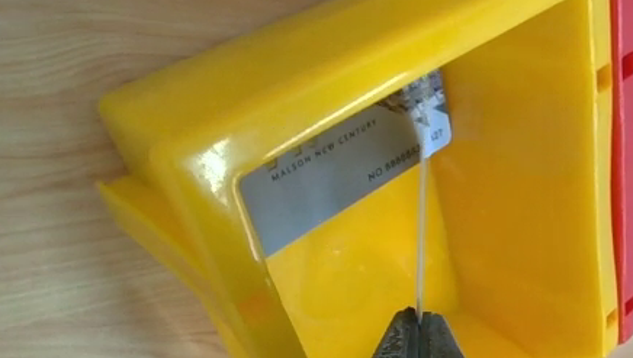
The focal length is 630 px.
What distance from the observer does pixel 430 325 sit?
0.127 m

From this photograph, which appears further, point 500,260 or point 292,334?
point 500,260

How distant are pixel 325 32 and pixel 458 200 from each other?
100 millimetres

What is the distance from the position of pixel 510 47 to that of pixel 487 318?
12.5cm

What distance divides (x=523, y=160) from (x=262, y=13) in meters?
0.090

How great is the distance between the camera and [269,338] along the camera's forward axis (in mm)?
126

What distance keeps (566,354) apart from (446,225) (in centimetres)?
6.9

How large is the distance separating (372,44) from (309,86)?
1.7 cm

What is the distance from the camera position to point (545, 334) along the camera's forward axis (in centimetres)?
22.7

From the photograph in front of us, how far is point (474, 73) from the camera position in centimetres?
19.6

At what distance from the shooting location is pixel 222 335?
0.678ft

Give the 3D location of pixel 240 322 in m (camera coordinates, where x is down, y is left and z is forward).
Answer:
(0.028, 0.014, 0.123)

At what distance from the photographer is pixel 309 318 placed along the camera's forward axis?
0.227 m

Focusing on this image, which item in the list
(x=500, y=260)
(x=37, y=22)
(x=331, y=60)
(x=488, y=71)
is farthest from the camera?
(x=500, y=260)

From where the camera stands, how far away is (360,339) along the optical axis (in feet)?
0.794

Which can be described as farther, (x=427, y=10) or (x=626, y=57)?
(x=626, y=57)

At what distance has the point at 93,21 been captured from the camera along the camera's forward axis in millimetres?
170

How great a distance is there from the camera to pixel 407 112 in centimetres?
20.4

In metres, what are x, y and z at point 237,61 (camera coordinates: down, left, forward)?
(-0.028, 0.018, 0.164)

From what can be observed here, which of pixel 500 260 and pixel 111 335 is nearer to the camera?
pixel 111 335

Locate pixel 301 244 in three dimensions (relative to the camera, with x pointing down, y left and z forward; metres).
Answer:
(0.022, 0.005, 0.215)

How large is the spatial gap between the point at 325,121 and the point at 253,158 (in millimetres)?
16

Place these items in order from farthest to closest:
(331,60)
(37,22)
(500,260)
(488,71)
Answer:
(500,260) > (488,71) > (37,22) > (331,60)
